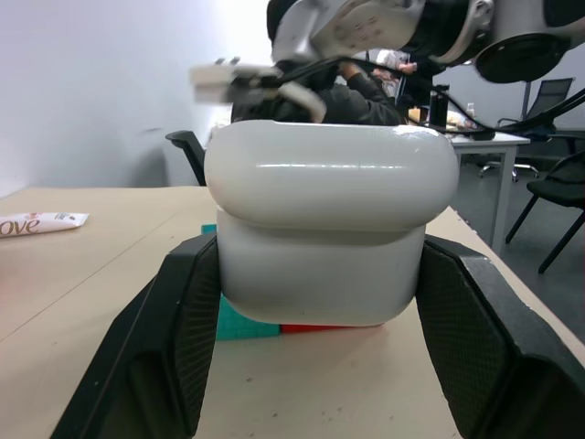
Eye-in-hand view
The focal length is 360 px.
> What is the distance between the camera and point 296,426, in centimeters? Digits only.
19
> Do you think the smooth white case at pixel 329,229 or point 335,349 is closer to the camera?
smooth white case at pixel 329,229
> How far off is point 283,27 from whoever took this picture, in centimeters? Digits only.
30
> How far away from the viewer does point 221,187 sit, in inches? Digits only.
3
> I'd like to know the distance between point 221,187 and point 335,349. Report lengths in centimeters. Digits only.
20
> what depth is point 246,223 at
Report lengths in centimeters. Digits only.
8
